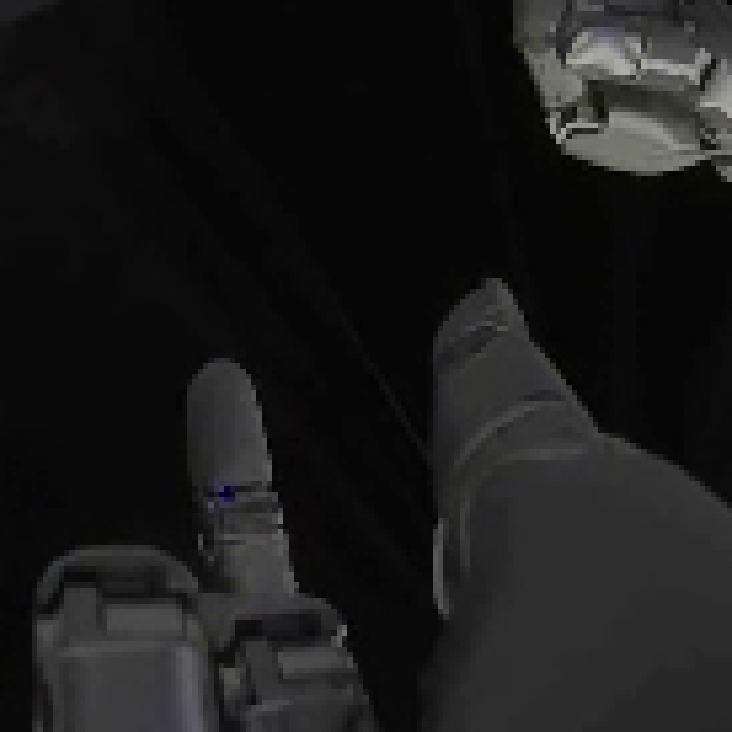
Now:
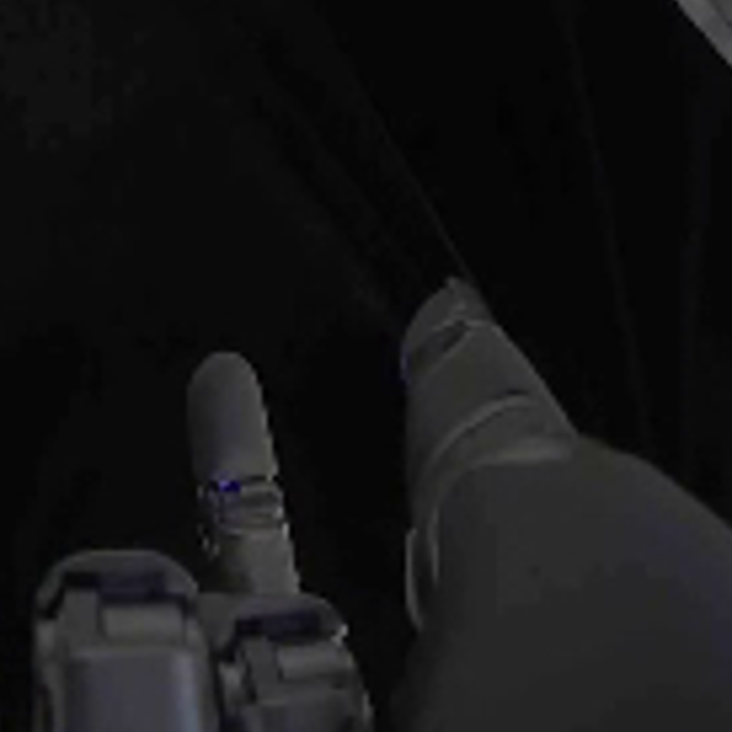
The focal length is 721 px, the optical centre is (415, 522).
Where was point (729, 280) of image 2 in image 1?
[658, 386]
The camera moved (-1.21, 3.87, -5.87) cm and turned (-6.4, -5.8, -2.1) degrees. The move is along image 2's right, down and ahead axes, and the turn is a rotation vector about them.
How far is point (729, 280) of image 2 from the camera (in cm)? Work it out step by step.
Same point in image 1: (658, 386)
Lens distortion: too large to triangulate
Depth ≈ 97.9 cm
